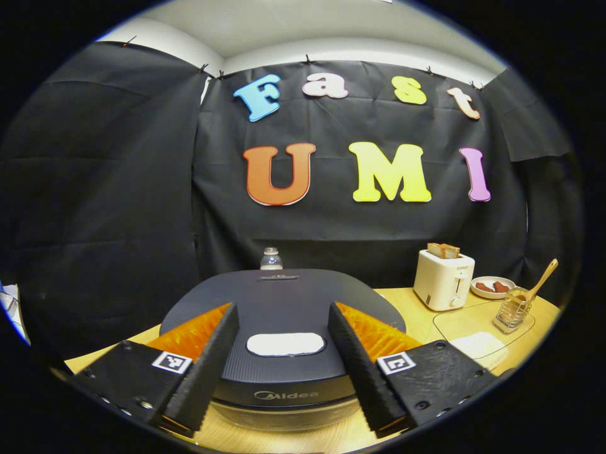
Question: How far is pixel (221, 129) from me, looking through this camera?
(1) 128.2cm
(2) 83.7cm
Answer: 2

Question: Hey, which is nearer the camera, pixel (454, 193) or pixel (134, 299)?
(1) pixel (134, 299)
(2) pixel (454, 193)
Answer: 1

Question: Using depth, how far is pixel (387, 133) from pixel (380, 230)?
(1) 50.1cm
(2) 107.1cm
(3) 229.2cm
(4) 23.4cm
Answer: 1

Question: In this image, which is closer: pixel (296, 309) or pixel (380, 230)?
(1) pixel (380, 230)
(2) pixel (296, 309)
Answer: 2

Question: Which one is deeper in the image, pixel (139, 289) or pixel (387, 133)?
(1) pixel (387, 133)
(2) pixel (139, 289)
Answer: 1

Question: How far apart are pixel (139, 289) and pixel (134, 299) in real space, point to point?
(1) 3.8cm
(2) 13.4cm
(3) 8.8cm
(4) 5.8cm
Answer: 4

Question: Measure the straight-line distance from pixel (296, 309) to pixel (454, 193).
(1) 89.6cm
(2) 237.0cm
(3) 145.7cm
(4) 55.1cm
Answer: 1

